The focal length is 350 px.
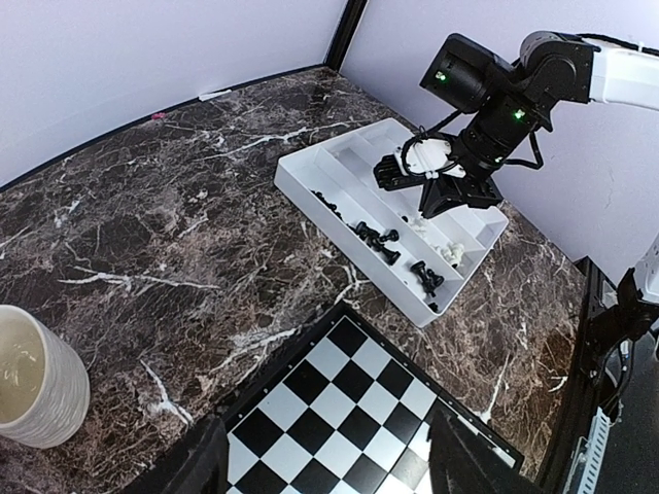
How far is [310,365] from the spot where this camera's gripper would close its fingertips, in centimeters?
22.1

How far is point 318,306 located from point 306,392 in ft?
0.327

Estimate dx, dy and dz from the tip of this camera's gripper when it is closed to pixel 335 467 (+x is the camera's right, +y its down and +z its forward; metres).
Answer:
(0.010, 0.129, 0.164)

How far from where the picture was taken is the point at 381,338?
0.345 metres

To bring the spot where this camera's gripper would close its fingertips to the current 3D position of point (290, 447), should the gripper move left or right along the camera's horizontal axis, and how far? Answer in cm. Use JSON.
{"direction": "left", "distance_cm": 2.7}

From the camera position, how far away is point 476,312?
0.425 m

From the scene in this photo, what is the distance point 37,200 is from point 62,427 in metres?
0.272

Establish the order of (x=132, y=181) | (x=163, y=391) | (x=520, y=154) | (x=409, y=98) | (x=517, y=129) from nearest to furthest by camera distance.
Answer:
(x=163, y=391), (x=517, y=129), (x=132, y=181), (x=520, y=154), (x=409, y=98)

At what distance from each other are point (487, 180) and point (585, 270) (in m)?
0.417

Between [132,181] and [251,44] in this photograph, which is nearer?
[132,181]

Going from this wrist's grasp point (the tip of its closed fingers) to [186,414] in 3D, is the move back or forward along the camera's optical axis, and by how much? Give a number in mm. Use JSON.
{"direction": "forward", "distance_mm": 171}

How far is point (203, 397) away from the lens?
0.908 feet

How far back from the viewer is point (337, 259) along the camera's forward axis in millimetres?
407

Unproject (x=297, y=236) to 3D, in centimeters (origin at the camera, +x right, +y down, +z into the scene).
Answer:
(-2.8, -1.5, 41.0)

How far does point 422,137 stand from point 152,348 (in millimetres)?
354

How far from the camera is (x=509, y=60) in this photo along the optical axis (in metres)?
0.528

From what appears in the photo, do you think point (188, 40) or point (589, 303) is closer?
point (188, 40)

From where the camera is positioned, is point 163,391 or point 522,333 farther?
point 522,333

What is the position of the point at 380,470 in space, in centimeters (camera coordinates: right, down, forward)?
(5.2, 19.4, 26.4)

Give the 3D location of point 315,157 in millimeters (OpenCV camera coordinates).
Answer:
(-7, -122, 466)

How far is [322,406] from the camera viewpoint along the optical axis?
28.8 cm

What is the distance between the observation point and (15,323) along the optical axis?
0.189m

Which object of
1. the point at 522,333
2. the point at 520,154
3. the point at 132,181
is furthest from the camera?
the point at 520,154

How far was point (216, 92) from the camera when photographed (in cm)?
56.2

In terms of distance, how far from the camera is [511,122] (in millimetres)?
300

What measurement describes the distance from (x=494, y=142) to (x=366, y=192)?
18.0 centimetres

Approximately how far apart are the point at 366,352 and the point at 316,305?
7.2cm
